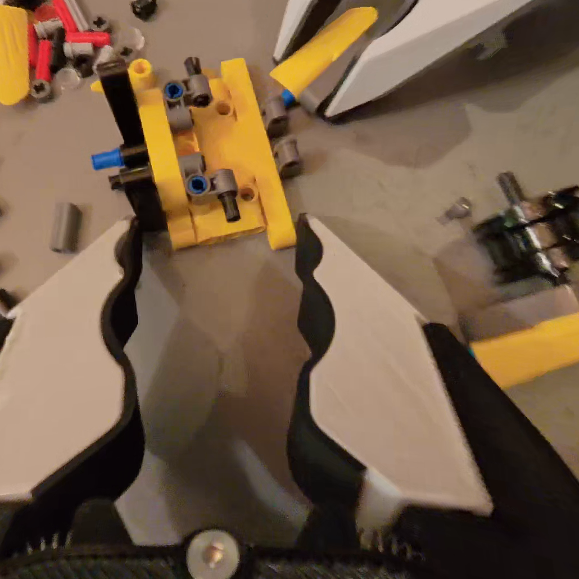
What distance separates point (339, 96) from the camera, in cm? From the viewpoint of this photo, point (339, 96) is 15 cm away.
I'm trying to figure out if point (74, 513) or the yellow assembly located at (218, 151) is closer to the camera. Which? Comparing point (74, 513) with the yellow assembly located at (218, 151), the nearer to the camera is point (74, 513).
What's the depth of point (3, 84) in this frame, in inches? The camera is separated from point (3, 84) by 6 in.
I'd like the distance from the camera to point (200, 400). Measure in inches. Point (200, 400) sits 6 in from the camera.
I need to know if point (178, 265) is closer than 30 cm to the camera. yep
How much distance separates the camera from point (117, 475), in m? The depth of point (117, 475) is 0.07 m.
